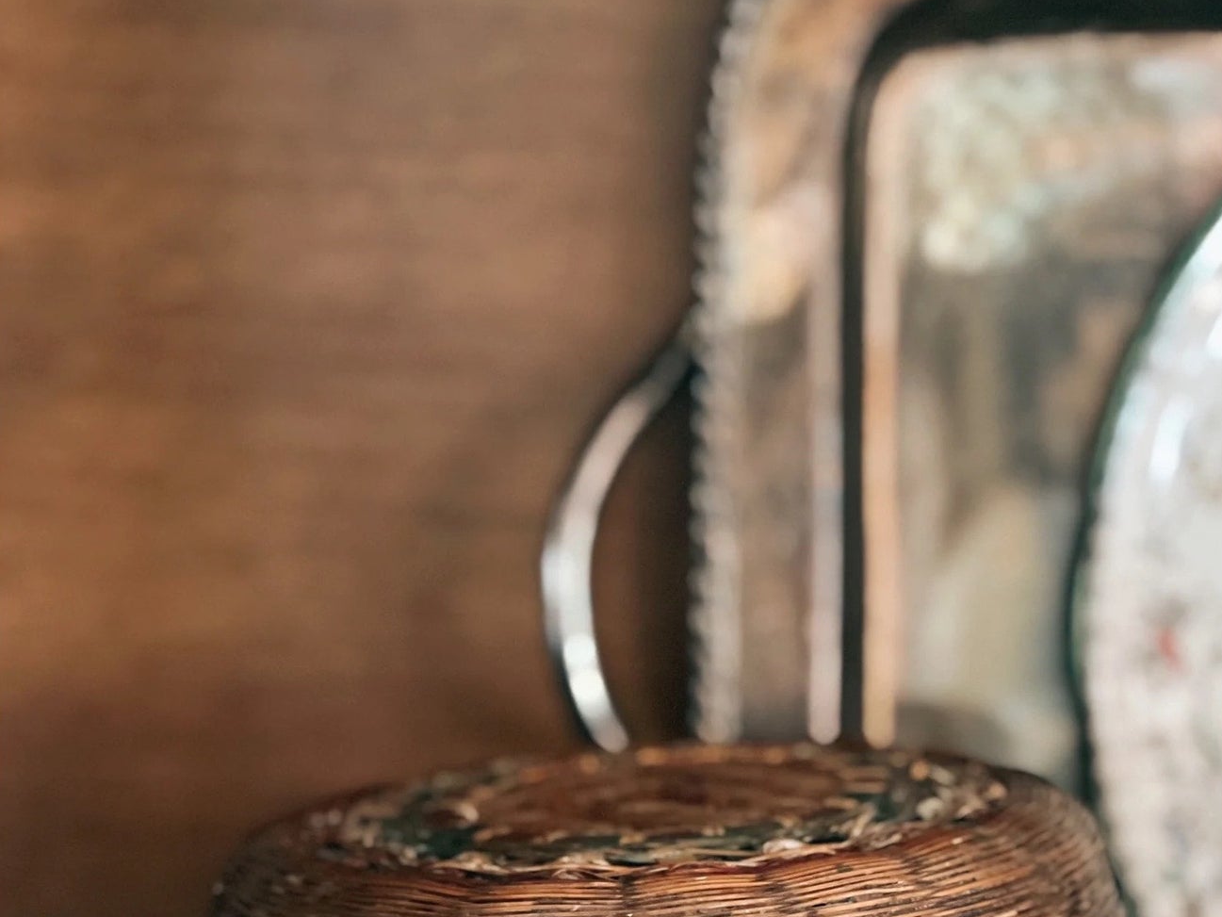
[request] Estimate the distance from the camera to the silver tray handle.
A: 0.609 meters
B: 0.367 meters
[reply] A
